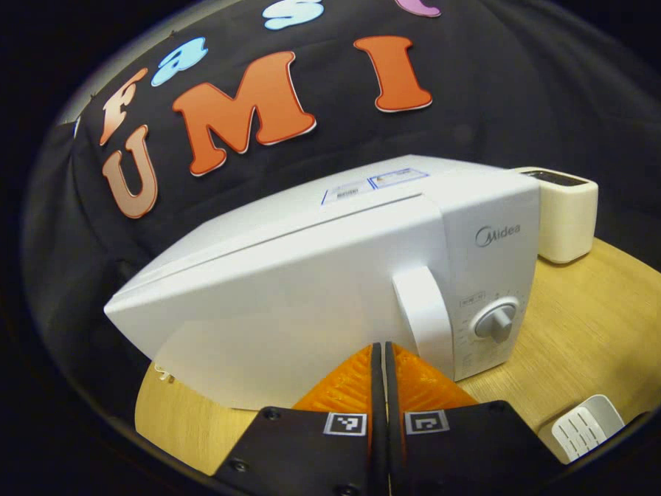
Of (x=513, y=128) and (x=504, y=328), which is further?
(x=513, y=128)

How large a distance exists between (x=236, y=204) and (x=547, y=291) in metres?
0.720

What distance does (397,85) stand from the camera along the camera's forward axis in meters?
0.421

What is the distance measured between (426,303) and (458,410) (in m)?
0.061

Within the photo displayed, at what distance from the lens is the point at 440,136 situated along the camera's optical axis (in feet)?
1.599

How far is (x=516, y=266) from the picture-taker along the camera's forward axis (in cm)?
11.5

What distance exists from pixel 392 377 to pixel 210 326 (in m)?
0.121

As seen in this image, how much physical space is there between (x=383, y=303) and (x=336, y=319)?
0.097 feet

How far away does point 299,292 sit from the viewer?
123 mm

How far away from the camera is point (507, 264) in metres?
0.114

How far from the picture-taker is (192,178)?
0.559 m

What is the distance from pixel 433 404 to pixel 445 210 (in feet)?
0.337

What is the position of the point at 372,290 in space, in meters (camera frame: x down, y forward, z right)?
(0.026, 0.122, 0.022)

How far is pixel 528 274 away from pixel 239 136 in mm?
632

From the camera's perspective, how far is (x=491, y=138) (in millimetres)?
470

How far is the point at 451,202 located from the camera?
0.102m

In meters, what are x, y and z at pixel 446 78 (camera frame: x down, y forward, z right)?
(-0.492, 0.391, 0.264)

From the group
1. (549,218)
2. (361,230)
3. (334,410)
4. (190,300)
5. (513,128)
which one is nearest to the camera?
(334,410)

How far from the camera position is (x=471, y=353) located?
5.94 inches

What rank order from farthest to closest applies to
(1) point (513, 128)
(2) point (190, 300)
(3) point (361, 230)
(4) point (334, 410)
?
(1) point (513, 128) → (2) point (190, 300) → (3) point (361, 230) → (4) point (334, 410)

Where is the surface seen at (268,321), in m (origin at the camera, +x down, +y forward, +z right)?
(0.050, 0.133, -0.039)

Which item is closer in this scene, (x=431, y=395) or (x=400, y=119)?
(x=431, y=395)

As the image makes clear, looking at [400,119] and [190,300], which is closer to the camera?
[190,300]
